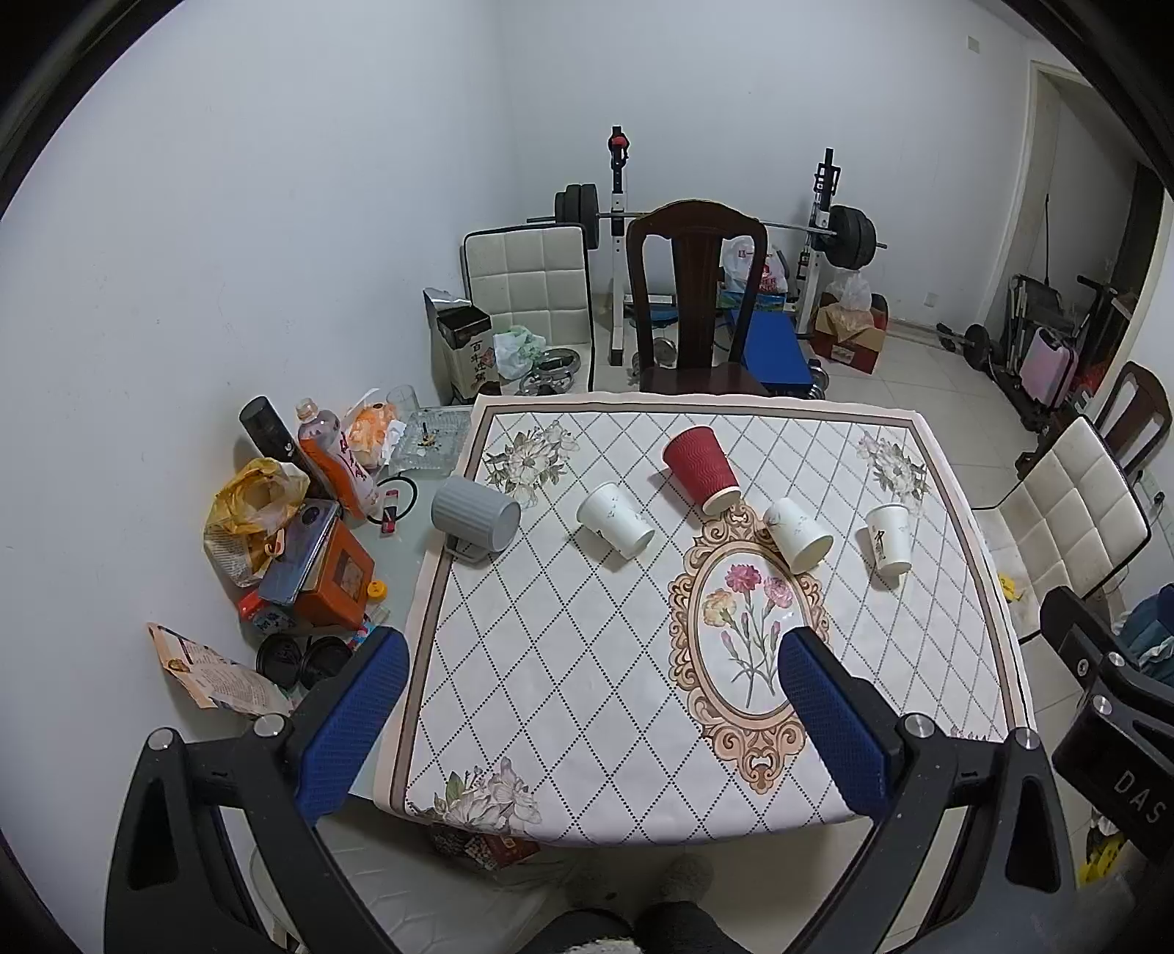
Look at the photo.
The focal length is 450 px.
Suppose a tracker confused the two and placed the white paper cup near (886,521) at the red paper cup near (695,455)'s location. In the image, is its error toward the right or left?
left

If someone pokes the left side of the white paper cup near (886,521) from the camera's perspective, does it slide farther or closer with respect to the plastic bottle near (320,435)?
farther

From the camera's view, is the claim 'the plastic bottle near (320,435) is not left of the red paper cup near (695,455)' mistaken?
yes

